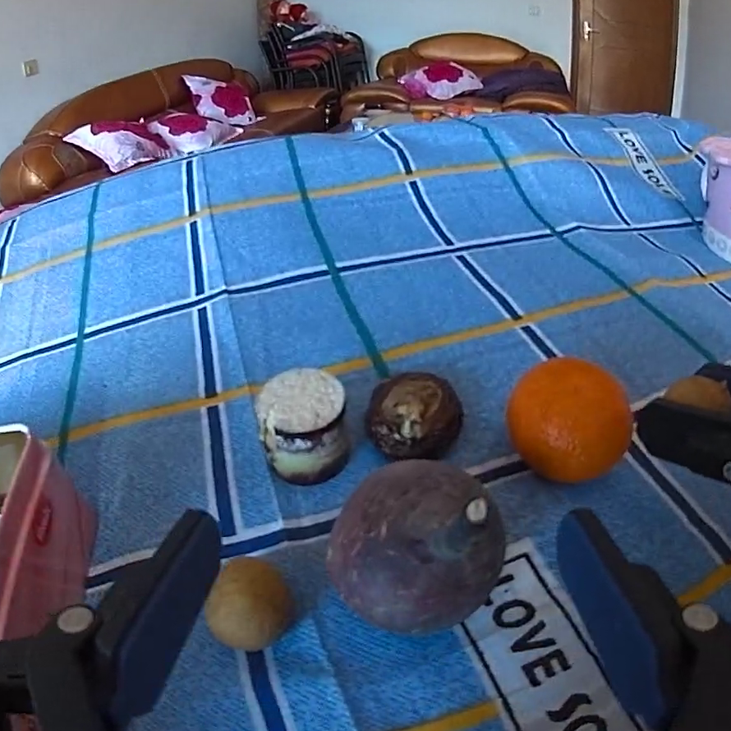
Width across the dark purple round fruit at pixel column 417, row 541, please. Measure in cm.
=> 4.5 cm
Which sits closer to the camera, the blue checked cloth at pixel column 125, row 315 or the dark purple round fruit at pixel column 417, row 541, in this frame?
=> the dark purple round fruit
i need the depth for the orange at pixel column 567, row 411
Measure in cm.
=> 16.2 cm
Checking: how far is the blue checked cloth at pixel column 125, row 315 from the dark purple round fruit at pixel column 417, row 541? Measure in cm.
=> 22.9 cm
